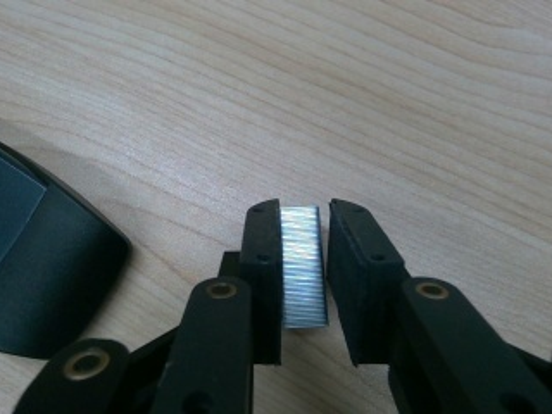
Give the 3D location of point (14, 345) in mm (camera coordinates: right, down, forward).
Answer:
(-70, 37, 100)

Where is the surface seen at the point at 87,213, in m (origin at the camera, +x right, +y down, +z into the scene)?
(-0.055, 0.002, 0.108)

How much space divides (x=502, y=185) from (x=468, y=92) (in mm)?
36

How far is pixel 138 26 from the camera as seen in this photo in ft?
0.466

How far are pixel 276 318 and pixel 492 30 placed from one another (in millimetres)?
139

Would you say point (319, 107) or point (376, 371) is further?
point (319, 107)

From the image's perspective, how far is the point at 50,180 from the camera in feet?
0.356

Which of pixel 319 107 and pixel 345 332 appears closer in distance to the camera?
pixel 345 332

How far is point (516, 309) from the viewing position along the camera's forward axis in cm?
11.4

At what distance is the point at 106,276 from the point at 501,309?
119 millimetres

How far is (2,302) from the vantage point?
0.100 metres

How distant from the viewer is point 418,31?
0.142m

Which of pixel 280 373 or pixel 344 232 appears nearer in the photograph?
pixel 344 232

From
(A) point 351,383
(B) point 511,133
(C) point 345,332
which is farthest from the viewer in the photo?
(B) point 511,133

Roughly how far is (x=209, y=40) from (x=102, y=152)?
0.188ft

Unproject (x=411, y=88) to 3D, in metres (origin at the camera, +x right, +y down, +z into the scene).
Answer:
(0.049, -0.043, 0.135)

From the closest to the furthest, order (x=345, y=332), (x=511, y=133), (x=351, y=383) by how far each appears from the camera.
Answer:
(x=345, y=332)
(x=351, y=383)
(x=511, y=133)

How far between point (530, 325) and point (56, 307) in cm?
13.9

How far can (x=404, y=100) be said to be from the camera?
0.438 feet

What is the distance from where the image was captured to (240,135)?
13.0 centimetres

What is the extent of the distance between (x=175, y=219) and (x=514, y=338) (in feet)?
0.362

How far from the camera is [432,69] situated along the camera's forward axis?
0.450ft

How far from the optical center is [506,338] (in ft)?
0.367
